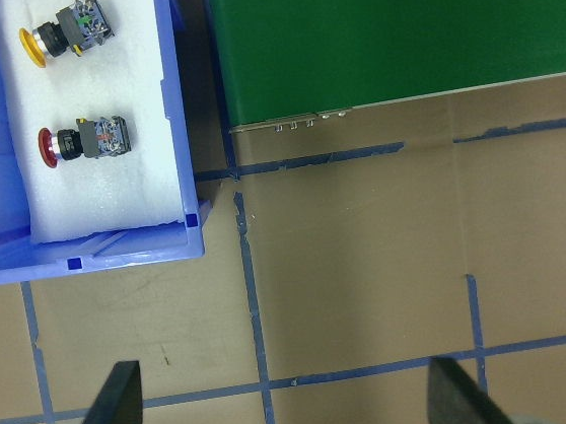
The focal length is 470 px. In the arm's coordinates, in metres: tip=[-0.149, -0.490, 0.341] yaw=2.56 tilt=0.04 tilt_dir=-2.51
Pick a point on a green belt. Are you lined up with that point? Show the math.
Green belt: at (373, 28)
Spot straight below the gripper: (251, 232)
Offset right in the image ≈ 0.109 m
Offset up in the image ≈ 0.194 m
Image right, in the arm's axes = (cos(yaw), sin(yaw)) = (cos(2.56), sin(2.56)) = (-0.836, 0.549)
Image up, in the arm's axes = (-sin(yaw), cos(yaw)) = (-0.549, -0.836)
Move = offset right * image right + offset up * image up = 0.109 * (-0.836, 0.549) + 0.194 * (-0.549, -0.836) = (-0.198, -0.102) m
Goal = tip + move = (-0.149, -0.490) + (-0.198, -0.102) = (-0.347, -0.592) m
Distance to move = sqrt((-0.198)^2 + (-0.102)^2) = 0.223 m
Lined up (within 0.02 m)? 0.223 >= 0.02, so no
